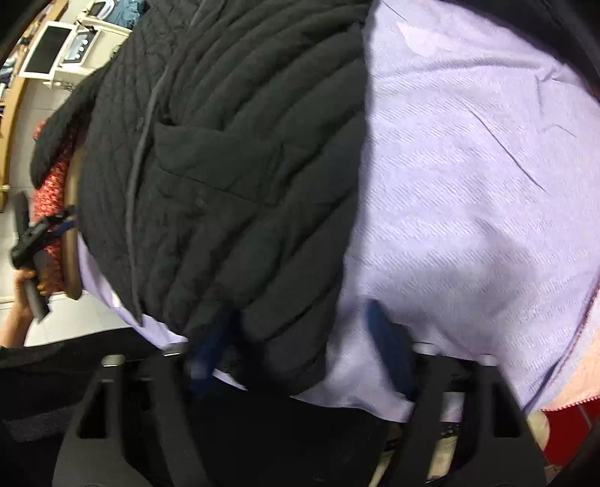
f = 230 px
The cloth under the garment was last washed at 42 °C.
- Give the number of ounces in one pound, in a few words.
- 16 ounces
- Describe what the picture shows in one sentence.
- A black quilted garment lies on a lavender cloth in front of a gripper, with another gripper held by a hand at the left.
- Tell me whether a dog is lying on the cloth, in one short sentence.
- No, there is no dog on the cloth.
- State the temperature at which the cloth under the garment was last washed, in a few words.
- 42 °C
- Please compare point (370, 353) and point (465, 323) and say which is nearer to the camera. Return JSON.
- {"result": "point (465, 323)"}
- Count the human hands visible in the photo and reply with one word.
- One
